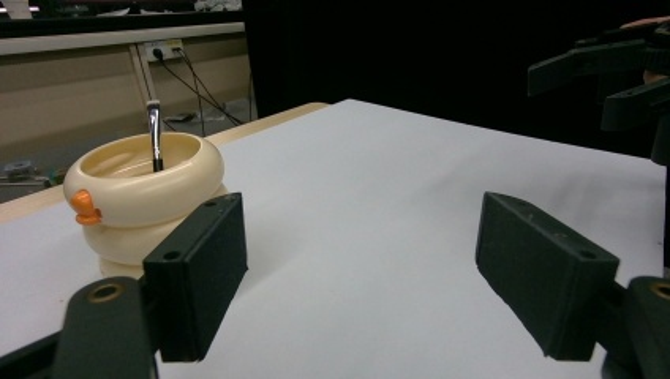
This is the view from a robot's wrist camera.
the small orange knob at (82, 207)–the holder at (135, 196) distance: 3.1 cm.
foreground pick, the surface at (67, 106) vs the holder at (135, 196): The holder at (135, 196).
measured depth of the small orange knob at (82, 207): 20.3 cm.
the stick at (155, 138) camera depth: 26.5 cm.
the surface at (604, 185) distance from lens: 39.3 cm.
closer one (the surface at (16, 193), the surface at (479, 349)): The surface at (479, 349).
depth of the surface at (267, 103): 148.8 cm.
